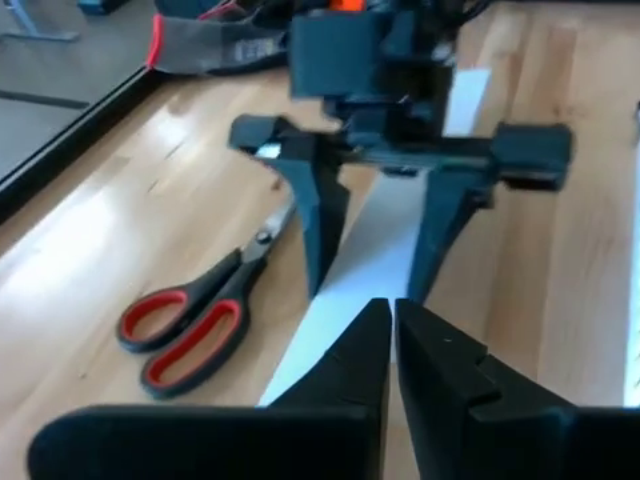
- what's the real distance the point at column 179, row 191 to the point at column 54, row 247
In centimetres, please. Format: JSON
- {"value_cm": 10.0}
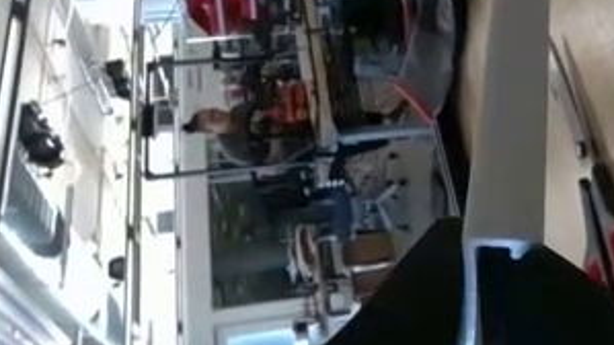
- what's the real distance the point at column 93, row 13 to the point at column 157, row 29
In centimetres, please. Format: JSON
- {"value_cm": 34.8}
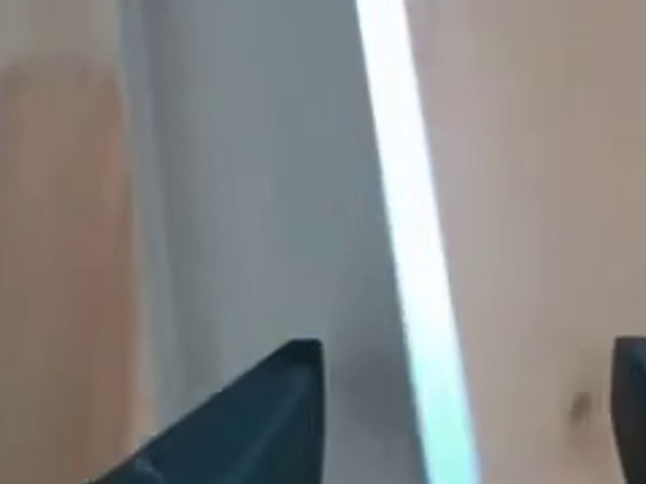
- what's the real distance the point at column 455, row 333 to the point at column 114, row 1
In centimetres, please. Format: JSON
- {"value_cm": 9.6}
